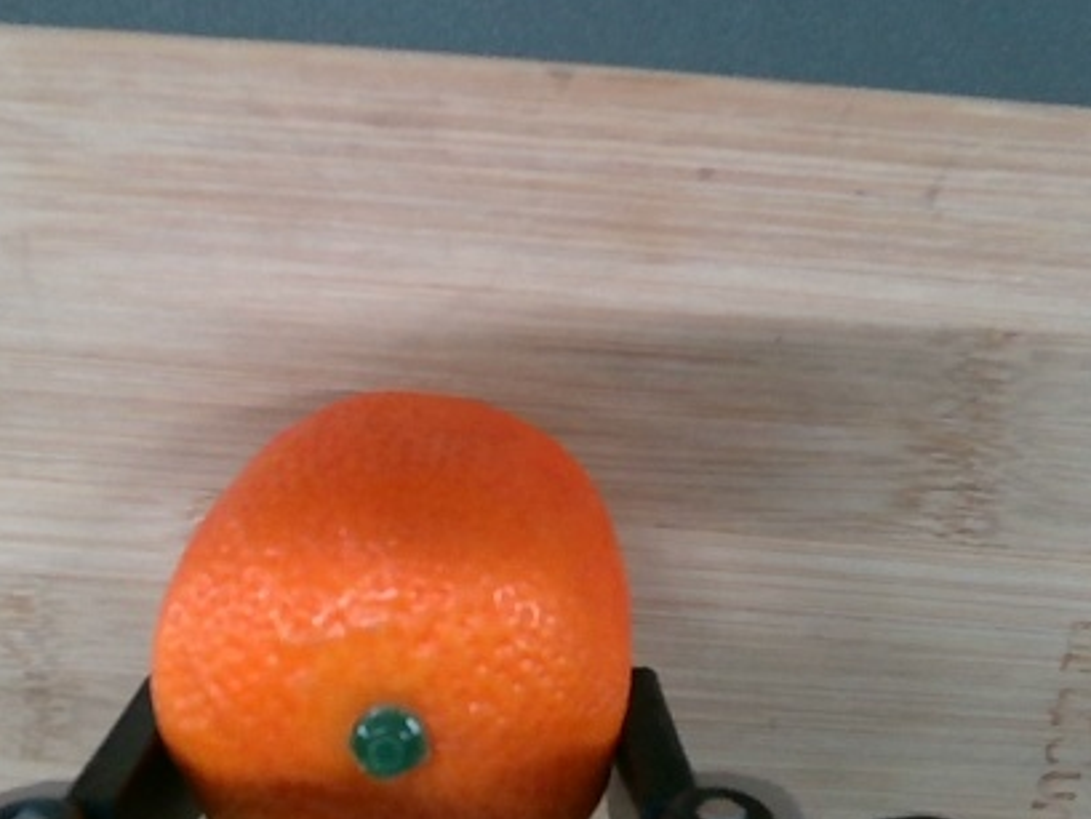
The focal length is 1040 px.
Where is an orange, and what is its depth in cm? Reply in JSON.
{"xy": [393, 652], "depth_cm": 11.6}
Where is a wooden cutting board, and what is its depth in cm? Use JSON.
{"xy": [932, 385], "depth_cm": 16.6}
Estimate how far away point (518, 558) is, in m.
0.122
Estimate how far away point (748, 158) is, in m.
0.158
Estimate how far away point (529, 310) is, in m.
0.165
